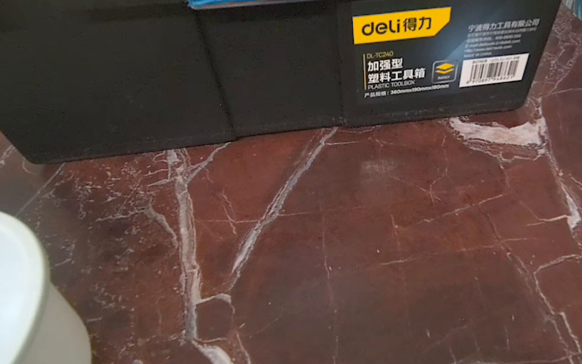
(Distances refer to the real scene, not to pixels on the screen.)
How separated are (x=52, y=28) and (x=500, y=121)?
0.859 feet

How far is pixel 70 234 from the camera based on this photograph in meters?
0.264

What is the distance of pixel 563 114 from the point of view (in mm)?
260

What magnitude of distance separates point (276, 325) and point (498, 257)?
4.65 inches

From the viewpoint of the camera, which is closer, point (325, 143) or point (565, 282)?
point (565, 282)

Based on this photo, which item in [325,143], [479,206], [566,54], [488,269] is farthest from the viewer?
[566,54]

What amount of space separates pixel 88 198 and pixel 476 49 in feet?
0.809

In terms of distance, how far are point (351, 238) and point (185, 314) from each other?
0.089m

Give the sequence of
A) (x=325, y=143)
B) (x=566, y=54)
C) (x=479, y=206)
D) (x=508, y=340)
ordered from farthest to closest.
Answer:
1. (x=566, y=54)
2. (x=325, y=143)
3. (x=479, y=206)
4. (x=508, y=340)

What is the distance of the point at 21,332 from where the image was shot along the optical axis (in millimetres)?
161

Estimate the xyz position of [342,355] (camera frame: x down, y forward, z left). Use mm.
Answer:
(73, 194, -25)

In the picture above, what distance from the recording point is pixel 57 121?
10.70 inches

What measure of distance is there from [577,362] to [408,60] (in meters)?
0.167

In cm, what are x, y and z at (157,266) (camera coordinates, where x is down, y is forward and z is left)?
(4.0, 24.1, 6.7)

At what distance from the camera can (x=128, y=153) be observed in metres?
0.294

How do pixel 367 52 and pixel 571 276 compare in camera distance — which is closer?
pixel 571 276

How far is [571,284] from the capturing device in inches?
7.52

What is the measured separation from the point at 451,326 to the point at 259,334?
0.091 m

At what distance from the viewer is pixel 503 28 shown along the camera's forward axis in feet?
0.712

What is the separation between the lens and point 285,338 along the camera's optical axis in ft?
0.669

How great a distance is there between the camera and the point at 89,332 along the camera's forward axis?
224 mm

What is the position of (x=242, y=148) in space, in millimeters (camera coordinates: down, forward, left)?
(-21, 287, 29)

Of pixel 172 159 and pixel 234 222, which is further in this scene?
pixel 172 159
